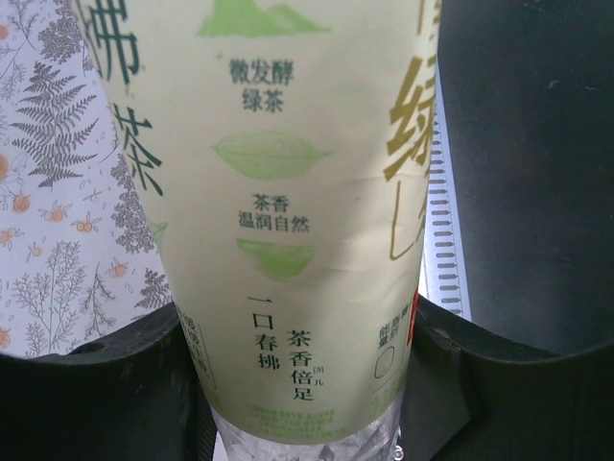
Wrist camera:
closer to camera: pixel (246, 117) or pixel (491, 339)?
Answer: Pixel (246, 117)
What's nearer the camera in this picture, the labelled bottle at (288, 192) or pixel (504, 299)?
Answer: The labelled bottle at (288, 192)
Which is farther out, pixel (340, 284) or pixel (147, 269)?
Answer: Pixel (147, 269)
